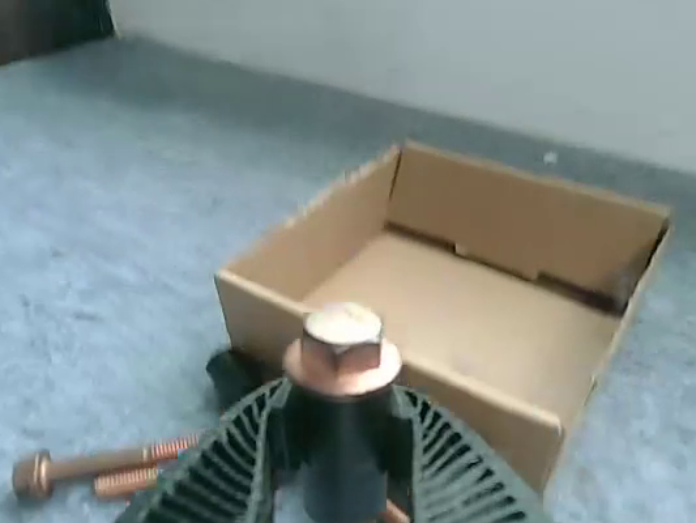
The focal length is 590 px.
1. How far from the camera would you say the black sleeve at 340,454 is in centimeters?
10.7
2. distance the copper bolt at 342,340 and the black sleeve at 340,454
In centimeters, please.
2.6
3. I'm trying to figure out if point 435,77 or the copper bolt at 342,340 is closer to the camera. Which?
copper bolt at 342,340
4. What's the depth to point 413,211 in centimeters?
34.5
